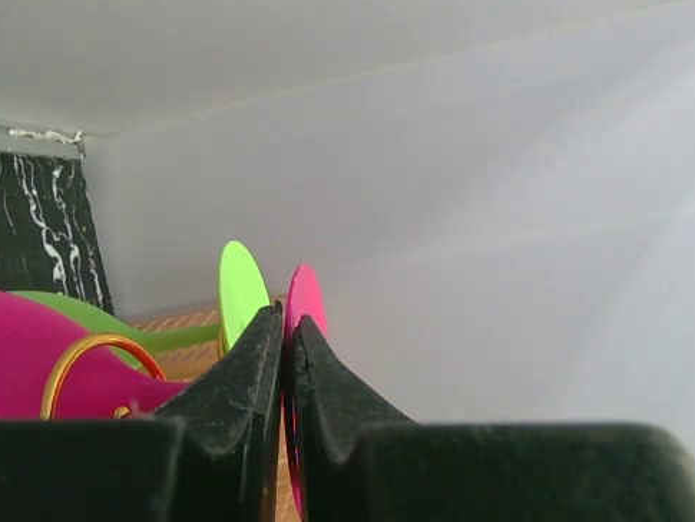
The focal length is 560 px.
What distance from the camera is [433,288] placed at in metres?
0.734

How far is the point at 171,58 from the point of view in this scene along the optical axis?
1.766ft

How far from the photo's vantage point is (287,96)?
0.746 meters

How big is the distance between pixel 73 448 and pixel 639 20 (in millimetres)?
805

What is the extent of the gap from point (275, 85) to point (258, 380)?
2.198 ft

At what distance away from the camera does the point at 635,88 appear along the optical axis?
0.692 m

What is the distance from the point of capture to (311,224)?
29.61 inches

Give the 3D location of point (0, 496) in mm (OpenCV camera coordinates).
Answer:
(-19, 13, 29)

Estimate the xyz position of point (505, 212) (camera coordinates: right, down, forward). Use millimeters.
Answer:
(194, -60, 717)

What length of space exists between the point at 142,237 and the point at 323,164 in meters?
0.278

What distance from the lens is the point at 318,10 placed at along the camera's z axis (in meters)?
0.508

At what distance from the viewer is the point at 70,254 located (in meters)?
0.667

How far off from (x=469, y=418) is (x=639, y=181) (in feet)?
1.164

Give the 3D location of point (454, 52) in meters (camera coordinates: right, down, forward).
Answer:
(0.134, -0.263, 0.716)

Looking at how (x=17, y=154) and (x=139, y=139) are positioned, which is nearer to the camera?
(x=17, y=154)

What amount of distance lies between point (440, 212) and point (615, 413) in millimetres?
323

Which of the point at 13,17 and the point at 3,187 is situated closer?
the point at 13,17

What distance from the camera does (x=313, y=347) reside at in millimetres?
110

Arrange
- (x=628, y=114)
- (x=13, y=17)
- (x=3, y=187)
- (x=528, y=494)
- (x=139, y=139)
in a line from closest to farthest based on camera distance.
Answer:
(x=528, y=494)
(x=13, y=17)
(x=3, y=187)
(x=628, y=114)
(x=139, y=139)

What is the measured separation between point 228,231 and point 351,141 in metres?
0.207

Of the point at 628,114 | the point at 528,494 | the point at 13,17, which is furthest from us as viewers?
the point at 628,114

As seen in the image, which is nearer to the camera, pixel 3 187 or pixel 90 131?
pixel 3 187

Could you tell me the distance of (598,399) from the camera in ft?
2.354
